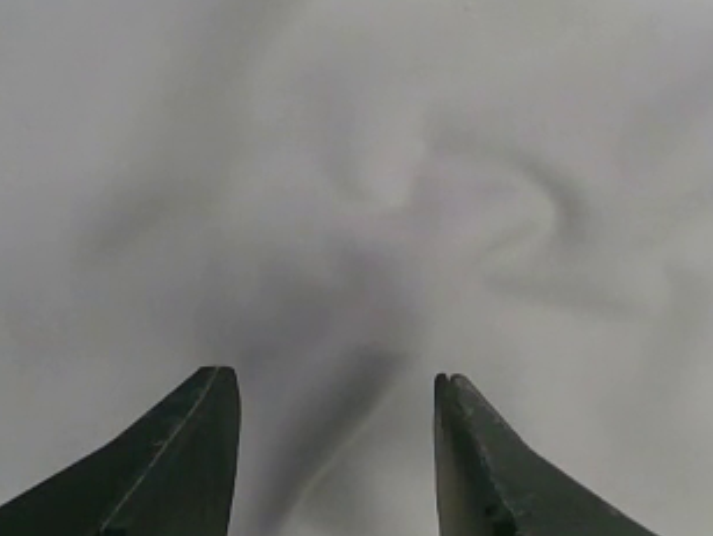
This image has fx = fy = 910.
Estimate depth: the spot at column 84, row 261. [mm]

The spot at column 84, row 261 sits about 156 mm away.

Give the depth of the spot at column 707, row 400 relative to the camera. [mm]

Somewhere near 172 mm.

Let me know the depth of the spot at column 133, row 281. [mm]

Approximately 157 mm.

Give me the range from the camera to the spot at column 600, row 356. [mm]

Close to 167 mm.

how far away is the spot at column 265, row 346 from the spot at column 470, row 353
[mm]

37 mm

